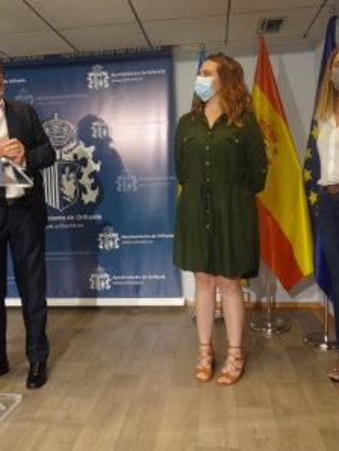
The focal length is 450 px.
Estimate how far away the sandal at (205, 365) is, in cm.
243.2
